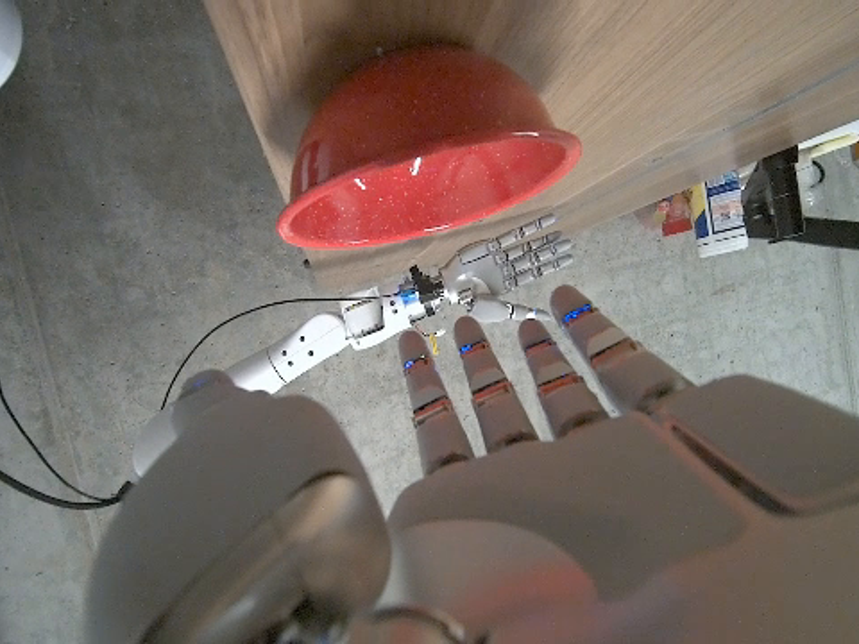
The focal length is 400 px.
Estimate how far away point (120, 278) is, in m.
0.958
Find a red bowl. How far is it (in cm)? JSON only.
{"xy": [430, 152], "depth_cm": 14.3}
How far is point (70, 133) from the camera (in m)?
0.918
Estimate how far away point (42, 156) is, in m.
0.911
